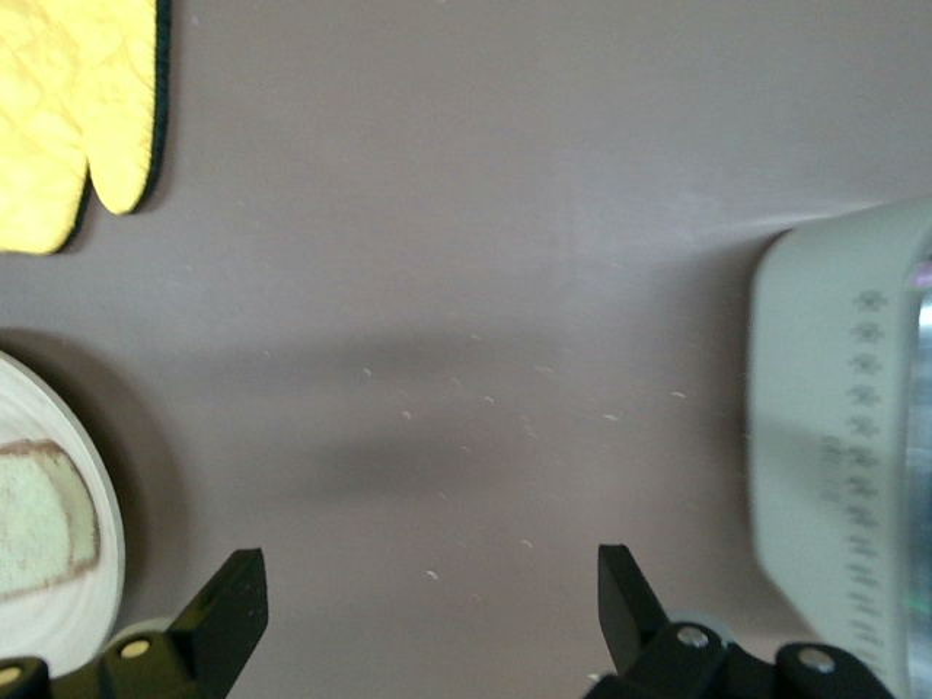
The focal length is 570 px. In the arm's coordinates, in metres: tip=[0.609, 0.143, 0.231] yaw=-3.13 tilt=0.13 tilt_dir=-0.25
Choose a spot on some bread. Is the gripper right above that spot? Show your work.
Bread: pixel (50, 538)
Going straight down, the gripper lands at: (493, 409)
Error right in the image: about -0.307 m
Error up in the image: about -0.085 m
Image right, in the arm's axes = (cos(yaw), sin(yaw)) = (cos(-3.13), sin(-3.13)) = (-1.000, -0.012)
Image up, in the arm's axes = (-sin(yaw), cos(yaw)) = (0.012, -1.000)
Move = error right * image right + error up * image up = -0.307 * (-1.000, -0.012) + (-0.085) * (0.012, -1.000) = (0.306, 0.089) m
Goal = tip + move = (0.609, 0.143) + (0.306, 0.089) = (0.915, 0.232) m
Distance to move = sqrt(0.306^2 + 0.089^2) = 0.319 m
Lined up (within 0.02 m)? 0.319 >= 0.02, so no
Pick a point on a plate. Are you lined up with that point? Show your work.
Plate: pixel (60, 625)
Going straight down, the gripper lands at: (493, 409)
Error right in the image: about -0.326 m
Error up in the image: about -0.164 m
Image right, in the arm's axes = (cos(yaw), sin(yaw)) = (cos(-3.13), sin(-3.13)) = (-1.000, -0.012)
Image up, in the arm's axes = (-sin(yaw), cos(yaw)) = (0.012, -1.000)
Move = error right * image right + error up * image up = -0.326 * (-1.000, -0.012) + (-0.164) * (0.012, -1.000) = (0.324, 0.168) m
Goal = tip + move = (0.609, 0.143) + (0.324, 0.168) = (0.933, 0.311) m
Distance to move = sqrt(0.324^2 + 0.168^2) = 0.365 m
Lined up (within 0.02 m)? 0.365 >= 0.02, so no
